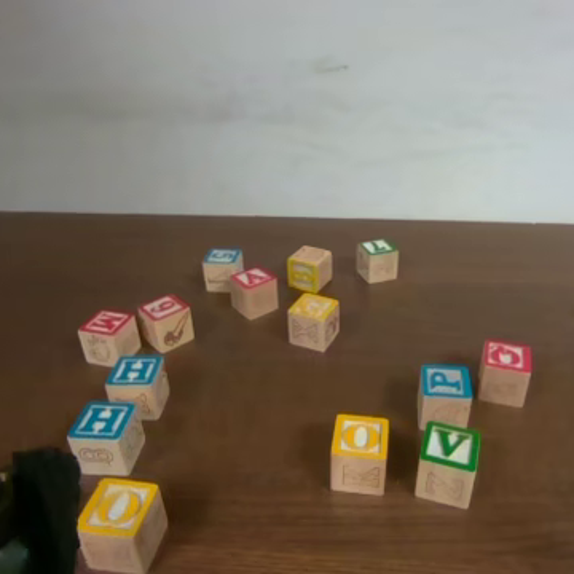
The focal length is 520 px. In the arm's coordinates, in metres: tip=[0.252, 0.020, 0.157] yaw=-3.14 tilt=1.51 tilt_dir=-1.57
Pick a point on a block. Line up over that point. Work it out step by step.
Block: pixel (361, 431)
Going straight down, the gripper lands: below the image
Offset right in the image ≈ 0.016 m
Offset up in the image ≈ 0.148 m
Image right, in the arm's axes = (cos(yaw), sin(yaw)) = (cos(-3.14), sin(-3.14)) = (-1.000, -0.002)
Image up, in the arm's axes = (-sin(yaw), cos(yaw)) = (0.002, -1.000)
Move = offset right * image right + offset up * image up = 0.016 * (-1.000, -0.002) + 0.148 * (0.002, -1.000) = (-0.016, -0.148) m
Goal = tip + move = (0.252, 0.020) + (-0.016, -0.148) = (0.236, -0.128) m
Distance to move = sqrt((-0.016)^2 + (-0.148)^2) = 0.149 m
Already lined up (within 0.02 m)? 0.149 >= 0.02, so no
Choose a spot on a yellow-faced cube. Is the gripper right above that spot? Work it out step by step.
Yellow-faced cube: pixel (311, 260)
Going straight down, the gripper lands: below the image
Offset right in the image ≈ -0.019 m
Offset up in the image ≈ 0.354 m
Image right, in the arm's axes = (cos(yaw), sin(yaw)) = (cos(-3.14), sin(-3.14)) = (-1.000, -0.002)
Image up, in the arm's axes = (-sin(yaw), cos(yaw)) = (0.002, -1.000)
Move = offset right * image right + offset up * image up = -0.019 * (-1.000, -0.002) + 0.354 * (0.002, -1.000) = (0.020, -0.354) m
Goal = tip + move = (0.252, 0.020) + (0.020, -0.354) = (0.272, -0.334) m
Distance to move = sqrt(0.020^2 + (-0.354)^2) = 0.355 m
Lined up (within 0.02 m)? 0.355 >= 0.02, so no
